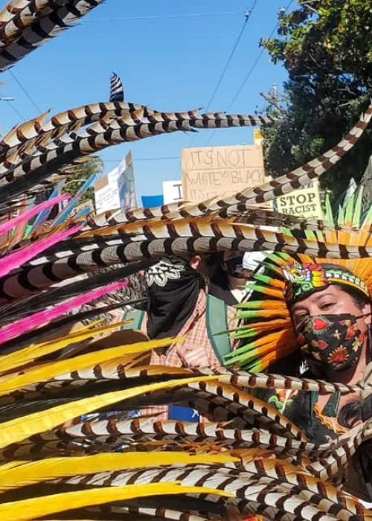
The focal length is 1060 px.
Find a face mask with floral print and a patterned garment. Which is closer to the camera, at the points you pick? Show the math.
Face mask with floral print: pixel (331, 341), depth ≈ 266.9 cm
Patterned garment: pixel (193, 339), depth ≈ 345.5 cm
Comparison: 266.9 < 345.5
Answer: face mask with floral print
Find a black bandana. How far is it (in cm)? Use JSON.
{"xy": [170, 296], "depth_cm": 380.0}
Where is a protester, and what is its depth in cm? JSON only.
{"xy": [194, 311], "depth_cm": 365.1}
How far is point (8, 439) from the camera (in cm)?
178.3
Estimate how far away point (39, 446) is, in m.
1.826
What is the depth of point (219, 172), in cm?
567.4
